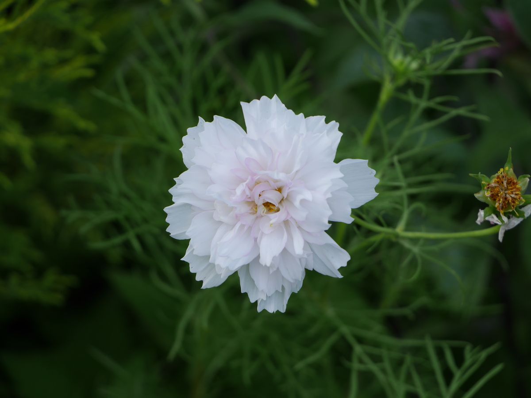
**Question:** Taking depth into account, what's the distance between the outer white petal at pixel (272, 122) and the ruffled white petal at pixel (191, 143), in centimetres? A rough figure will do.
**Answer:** 3 centimetres

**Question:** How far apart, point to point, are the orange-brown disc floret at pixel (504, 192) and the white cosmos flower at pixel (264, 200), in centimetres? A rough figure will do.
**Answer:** 8 centimetres

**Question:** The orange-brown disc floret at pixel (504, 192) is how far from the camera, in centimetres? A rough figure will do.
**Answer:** 24 centimetres

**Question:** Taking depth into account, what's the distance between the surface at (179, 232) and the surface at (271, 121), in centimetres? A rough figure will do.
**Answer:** 5 centimetres

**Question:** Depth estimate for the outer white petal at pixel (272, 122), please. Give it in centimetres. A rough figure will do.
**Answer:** 24 centimetres

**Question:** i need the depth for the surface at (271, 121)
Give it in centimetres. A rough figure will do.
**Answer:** 24 centimetres

